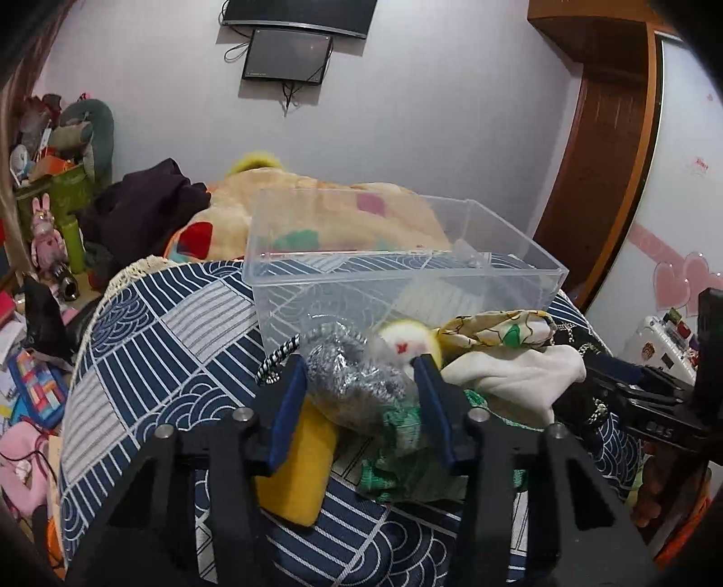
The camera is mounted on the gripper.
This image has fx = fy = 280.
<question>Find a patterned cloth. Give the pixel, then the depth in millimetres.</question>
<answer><497, 328>, 146mm</answer>
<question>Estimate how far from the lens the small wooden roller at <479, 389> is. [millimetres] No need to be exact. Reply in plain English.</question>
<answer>There isn't a small wooden roller in this view.</answer>
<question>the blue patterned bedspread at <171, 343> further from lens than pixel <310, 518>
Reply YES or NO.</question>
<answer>YES.</answer>
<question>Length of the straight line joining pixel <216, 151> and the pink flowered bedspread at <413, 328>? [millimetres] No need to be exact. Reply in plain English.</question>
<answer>I can't find the pink flowered bedspread in this picture.</answer>
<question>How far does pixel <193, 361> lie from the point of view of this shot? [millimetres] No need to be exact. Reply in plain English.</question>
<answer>I'd estimate 166mm.</answer>
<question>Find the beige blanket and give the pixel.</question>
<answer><316, 217></answer>
